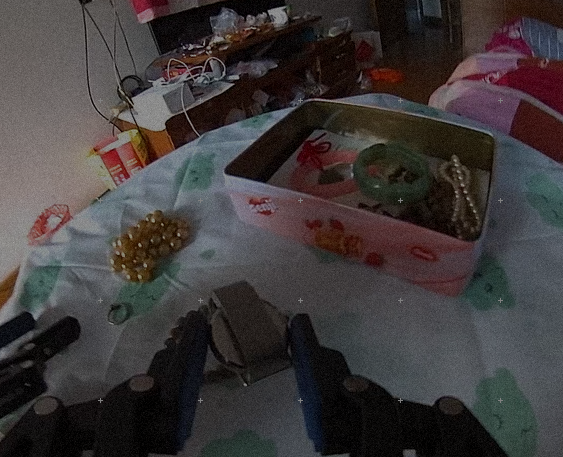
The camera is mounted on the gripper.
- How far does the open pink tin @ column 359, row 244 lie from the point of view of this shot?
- about 211mm
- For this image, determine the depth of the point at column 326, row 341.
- about 183mm
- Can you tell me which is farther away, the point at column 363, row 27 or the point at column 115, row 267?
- the point at column 363, row 27
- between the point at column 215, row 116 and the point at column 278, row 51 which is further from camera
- the point at column 278, row 51
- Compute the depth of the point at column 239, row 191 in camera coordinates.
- about 252mm
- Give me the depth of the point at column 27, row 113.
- about 997mm
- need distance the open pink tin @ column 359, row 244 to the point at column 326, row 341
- about 68mm
